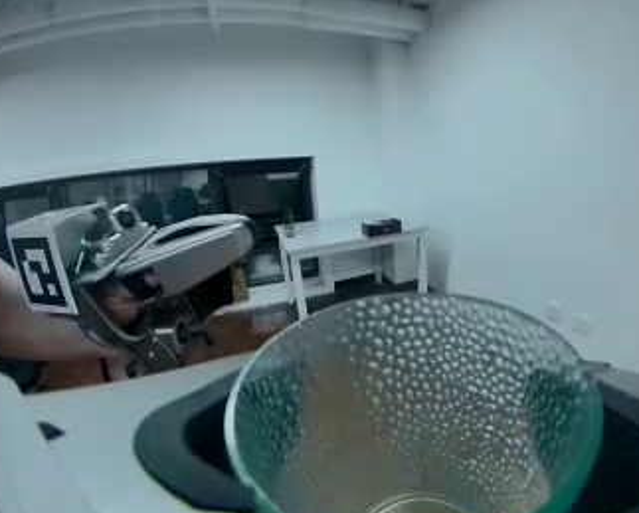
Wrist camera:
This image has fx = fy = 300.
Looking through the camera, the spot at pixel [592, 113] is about 0.82 m away.
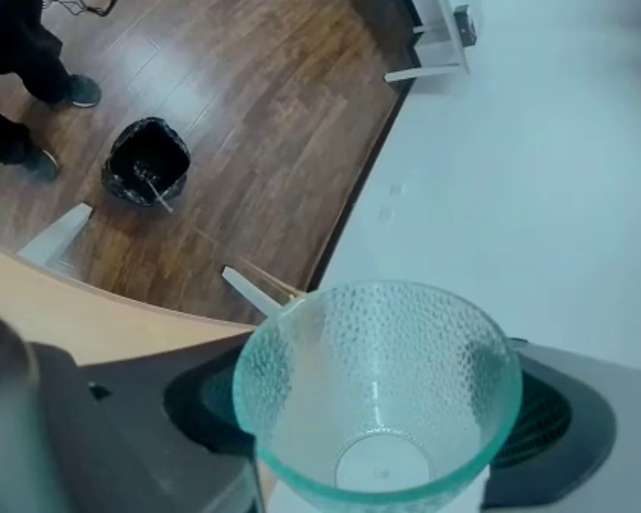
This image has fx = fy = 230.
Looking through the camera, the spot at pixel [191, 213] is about 1.05 m away.
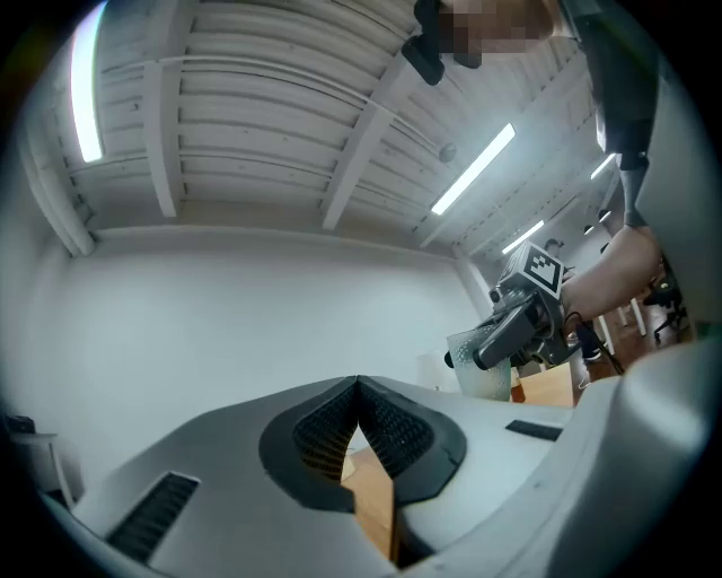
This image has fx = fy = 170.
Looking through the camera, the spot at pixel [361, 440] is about 1.10 m away.
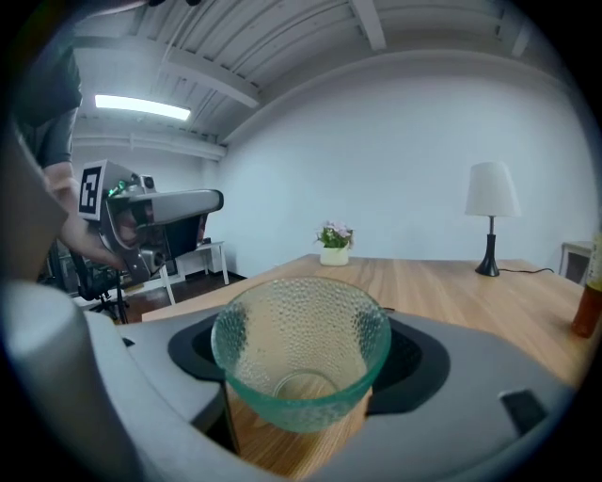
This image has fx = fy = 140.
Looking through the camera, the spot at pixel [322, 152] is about 1.29 m away.
